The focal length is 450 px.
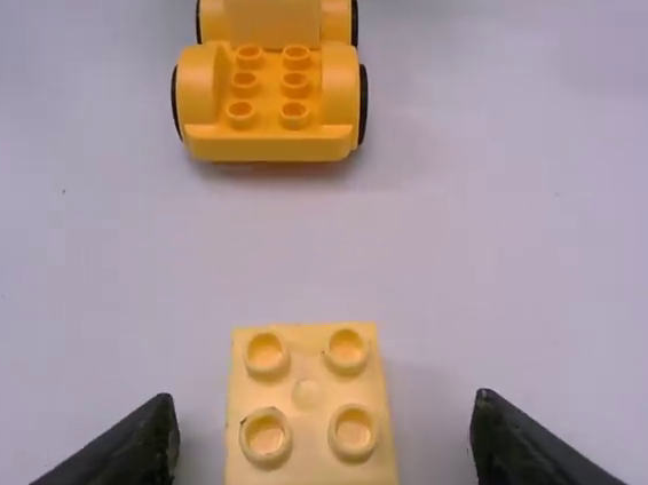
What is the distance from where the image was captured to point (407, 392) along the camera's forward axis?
108 millimetres

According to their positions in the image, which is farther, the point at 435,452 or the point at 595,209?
the point at 595,209

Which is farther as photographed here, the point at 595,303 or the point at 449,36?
the point at 449,36

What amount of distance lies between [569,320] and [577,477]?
0.072 m

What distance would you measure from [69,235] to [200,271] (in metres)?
0.044

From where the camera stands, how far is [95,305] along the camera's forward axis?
0.397 ft

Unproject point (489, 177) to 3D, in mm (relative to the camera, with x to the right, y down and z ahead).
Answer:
(57, -22, 154)

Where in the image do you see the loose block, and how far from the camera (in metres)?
[307,424], 0.083 metres

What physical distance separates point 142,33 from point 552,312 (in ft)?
0.670

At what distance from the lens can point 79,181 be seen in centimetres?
14.9

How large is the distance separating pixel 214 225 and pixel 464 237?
0.077 meters

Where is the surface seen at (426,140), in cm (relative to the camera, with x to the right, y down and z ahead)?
(3.7, -3.7, 16.5)

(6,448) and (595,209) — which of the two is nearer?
(6,448)

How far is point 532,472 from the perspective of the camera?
6.7 centimetres

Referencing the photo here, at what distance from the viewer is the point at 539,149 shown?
164mm

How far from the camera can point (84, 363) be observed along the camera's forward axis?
0.364 ft

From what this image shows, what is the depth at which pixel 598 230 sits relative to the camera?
0.463 ft

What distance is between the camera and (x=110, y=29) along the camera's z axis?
0.209m
